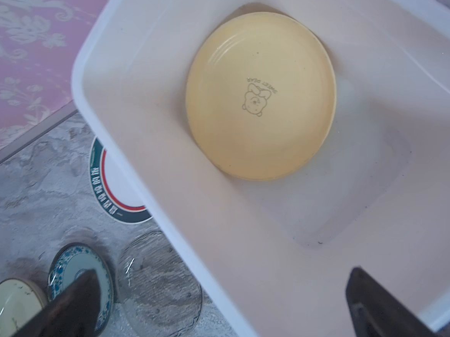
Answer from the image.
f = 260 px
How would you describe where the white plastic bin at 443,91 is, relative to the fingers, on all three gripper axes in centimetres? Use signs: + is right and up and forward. [17.9, 2.5, 13.6]
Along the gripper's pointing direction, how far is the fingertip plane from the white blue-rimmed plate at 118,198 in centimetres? 29.0
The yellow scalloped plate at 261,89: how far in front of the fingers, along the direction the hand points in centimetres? 27.0
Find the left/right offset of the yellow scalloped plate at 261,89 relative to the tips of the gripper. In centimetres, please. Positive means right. 5.7
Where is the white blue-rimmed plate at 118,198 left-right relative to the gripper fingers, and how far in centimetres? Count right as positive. -17.3
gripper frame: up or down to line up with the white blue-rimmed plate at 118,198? down
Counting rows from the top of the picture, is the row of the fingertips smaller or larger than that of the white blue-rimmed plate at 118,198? larger
